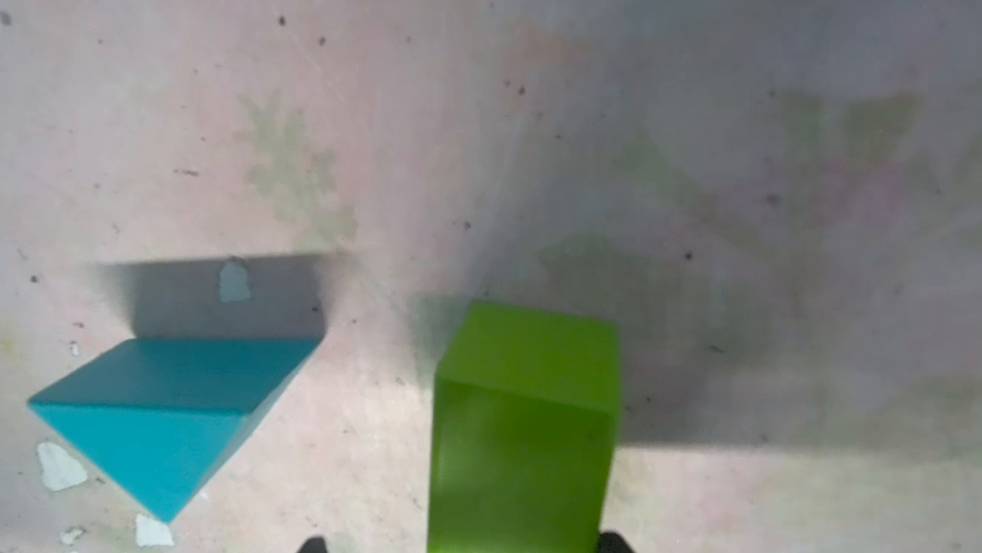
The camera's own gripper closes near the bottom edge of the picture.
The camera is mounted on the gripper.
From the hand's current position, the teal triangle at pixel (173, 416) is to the left.
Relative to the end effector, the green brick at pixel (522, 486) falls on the right.
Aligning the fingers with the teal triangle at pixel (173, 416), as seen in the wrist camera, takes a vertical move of 17 mm up.
